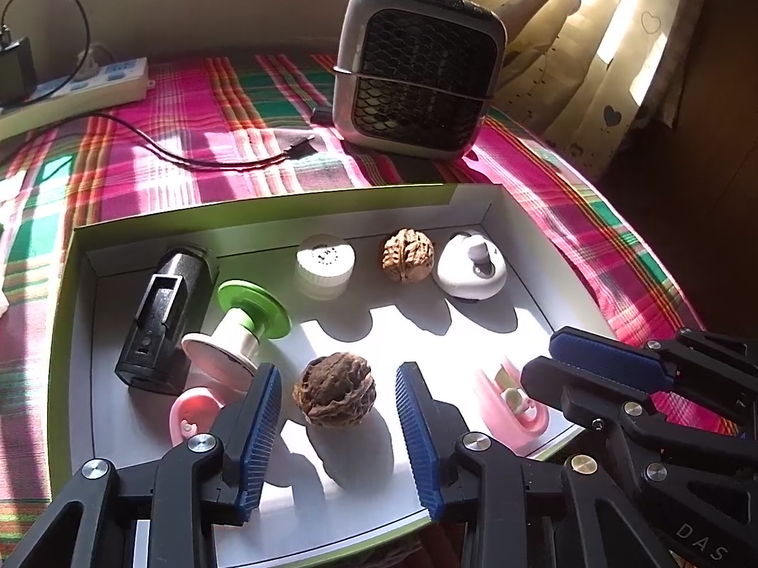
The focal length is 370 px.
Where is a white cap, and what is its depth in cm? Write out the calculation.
Location: (325, 258)
Edges: (315, 298), (331, 235)
Size in pixels = √((331 - 315)² + (298 - 235)²) = 65 px
Real size ≈ 3.1 cm
Distance from the camera = focal length × real size / size in pixels = 370 × 3.1 / 65 = 17.6 cm
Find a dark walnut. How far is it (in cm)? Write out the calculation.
Location: (335, 390)
Edges: (295, 402), (374, 381)
Size in pixels = √((374 - 295)² + (402 - 381)²) = 82 px
Real size ≈ 2.9 cm
Distance from the camera = focal length × real size / size in pixels = 370 × 2.9 / 82 = 13.1 cm
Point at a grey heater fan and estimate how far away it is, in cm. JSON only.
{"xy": [421, 54], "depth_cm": 20.7}
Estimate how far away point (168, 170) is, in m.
0.222
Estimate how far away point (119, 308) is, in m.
0.152
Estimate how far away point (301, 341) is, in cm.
15.9
